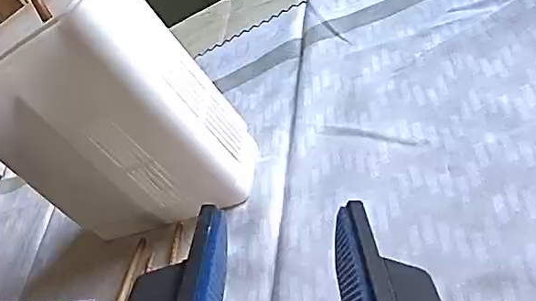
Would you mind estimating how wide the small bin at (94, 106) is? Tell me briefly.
Approximately 165 mm.
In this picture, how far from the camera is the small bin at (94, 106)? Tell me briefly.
285 mm, roughly.
